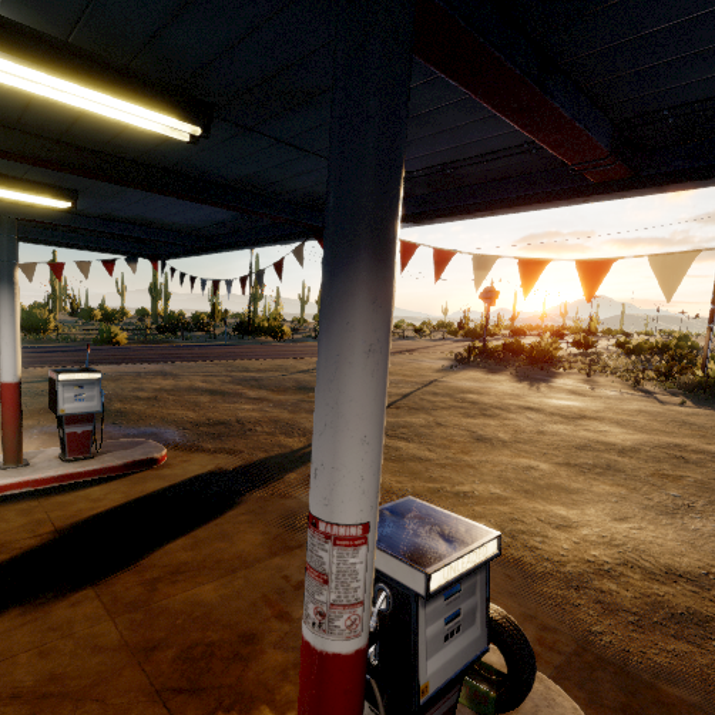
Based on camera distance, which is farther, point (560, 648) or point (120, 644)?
point (560, 648)

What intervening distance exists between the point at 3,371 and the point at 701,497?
12.0 metres

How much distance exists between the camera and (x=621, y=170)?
3.69 m

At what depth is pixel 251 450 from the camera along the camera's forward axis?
9405 millimetres

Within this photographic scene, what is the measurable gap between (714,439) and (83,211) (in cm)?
1596

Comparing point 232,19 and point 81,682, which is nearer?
point 232,19

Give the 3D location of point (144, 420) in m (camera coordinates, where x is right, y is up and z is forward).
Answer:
(-5.26, -1.57, 10.82)

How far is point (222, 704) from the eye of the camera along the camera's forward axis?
319cm

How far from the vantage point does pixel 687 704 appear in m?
3.69

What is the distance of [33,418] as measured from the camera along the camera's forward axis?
10.1 m

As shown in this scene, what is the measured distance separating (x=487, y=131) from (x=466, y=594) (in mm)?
3183

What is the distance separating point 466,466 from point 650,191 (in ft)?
21.4

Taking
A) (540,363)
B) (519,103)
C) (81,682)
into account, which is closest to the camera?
(519,103)

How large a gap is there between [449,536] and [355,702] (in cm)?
94

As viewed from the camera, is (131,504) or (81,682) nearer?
(81,682)

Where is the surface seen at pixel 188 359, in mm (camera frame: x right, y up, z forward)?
(-7842, -127, 20551)

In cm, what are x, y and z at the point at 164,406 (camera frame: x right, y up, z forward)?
(-537, -137, 1222)

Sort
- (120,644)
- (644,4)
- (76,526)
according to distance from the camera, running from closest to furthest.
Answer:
(644,4), (120,644), (76,526)

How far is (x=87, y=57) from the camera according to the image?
2659 mm

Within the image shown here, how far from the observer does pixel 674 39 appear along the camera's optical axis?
241 cm

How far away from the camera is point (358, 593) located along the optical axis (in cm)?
171

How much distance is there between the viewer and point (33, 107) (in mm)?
3364

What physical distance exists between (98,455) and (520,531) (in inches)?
279
